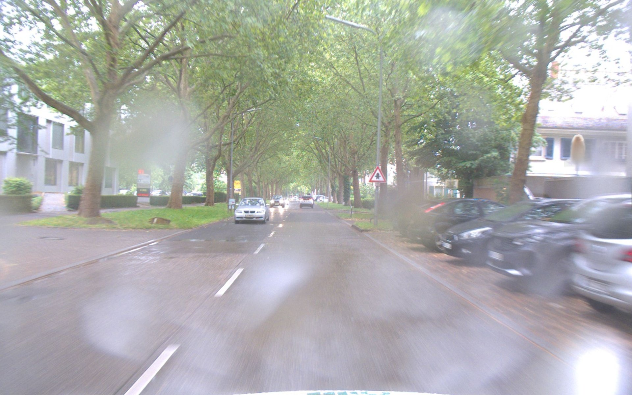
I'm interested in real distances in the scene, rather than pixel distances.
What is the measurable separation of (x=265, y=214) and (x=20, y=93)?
1513 cm

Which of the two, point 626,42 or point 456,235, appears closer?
point 626,42

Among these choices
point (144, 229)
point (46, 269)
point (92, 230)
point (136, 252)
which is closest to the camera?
point (46, 269)

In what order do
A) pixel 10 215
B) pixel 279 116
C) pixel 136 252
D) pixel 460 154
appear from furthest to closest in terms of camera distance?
1. pixel 279 116
2. pixel 460 154
3. pixel 10 215
4. pixel 136 252

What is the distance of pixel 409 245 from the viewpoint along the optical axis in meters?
16.3

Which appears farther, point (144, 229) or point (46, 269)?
point (144, 229)

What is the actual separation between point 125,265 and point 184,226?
11959 millimetres

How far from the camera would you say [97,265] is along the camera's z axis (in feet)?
39.0

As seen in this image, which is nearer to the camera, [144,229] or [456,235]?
[456,235]

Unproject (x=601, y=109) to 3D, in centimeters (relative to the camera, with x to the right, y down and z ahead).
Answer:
(2132, -615, 4037)

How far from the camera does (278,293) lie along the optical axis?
8542 mm

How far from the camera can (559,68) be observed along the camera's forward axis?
2514 centimetres

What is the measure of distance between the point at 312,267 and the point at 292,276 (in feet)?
4.35

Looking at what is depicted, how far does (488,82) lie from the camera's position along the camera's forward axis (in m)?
27.6

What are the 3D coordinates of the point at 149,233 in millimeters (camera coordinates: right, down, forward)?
(-6552, 1412, 20289)

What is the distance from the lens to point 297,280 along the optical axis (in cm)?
963

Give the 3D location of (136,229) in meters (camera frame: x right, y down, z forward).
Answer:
(-7.30, 1.34, 21.03)

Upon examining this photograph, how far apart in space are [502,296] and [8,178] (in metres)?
45.2

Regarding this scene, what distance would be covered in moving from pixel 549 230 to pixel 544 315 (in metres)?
2.04

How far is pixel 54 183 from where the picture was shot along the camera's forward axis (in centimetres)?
5164

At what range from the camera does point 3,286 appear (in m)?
9.08

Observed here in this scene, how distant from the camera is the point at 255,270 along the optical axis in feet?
35.8

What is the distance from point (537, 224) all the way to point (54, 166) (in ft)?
170
